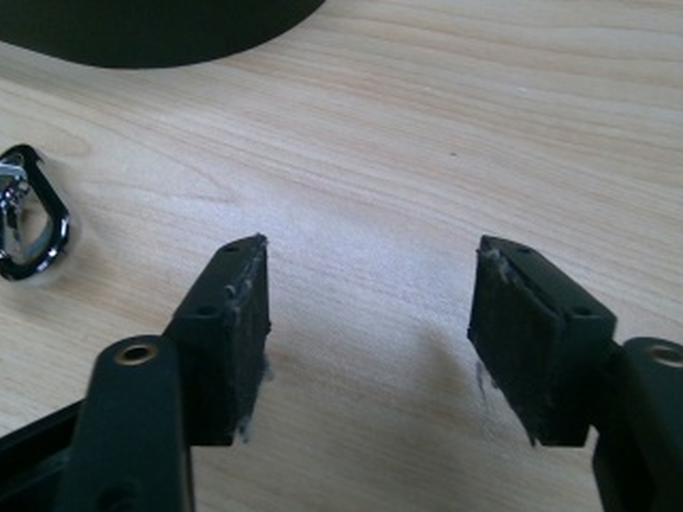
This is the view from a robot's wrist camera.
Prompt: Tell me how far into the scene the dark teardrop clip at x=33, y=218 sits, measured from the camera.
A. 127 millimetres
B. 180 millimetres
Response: A

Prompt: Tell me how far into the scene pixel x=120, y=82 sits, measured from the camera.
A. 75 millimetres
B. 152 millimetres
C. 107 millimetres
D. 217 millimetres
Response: B

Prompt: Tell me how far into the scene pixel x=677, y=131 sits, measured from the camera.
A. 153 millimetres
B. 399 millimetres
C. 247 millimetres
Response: A

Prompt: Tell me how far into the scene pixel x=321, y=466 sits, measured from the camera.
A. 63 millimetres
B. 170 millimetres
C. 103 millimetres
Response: C

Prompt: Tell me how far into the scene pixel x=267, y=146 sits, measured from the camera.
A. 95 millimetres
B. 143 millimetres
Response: B

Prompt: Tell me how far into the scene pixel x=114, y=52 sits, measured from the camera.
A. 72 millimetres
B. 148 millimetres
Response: B

